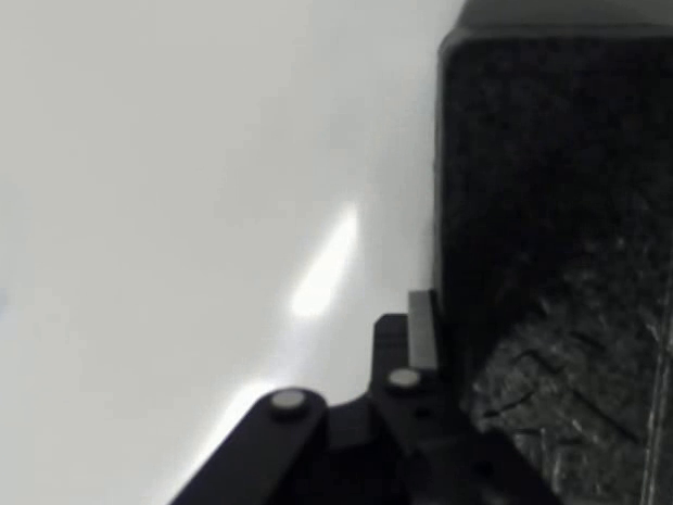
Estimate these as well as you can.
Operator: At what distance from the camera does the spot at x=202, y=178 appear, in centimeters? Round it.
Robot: 18 cm.
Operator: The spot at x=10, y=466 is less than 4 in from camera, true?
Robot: No.
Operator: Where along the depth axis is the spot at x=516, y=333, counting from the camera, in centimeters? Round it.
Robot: 14 cm.
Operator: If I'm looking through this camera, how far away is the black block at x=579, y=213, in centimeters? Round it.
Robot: 13 cm.
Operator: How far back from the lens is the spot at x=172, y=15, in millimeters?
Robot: 163 mm.
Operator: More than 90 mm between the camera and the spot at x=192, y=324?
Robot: Yes.
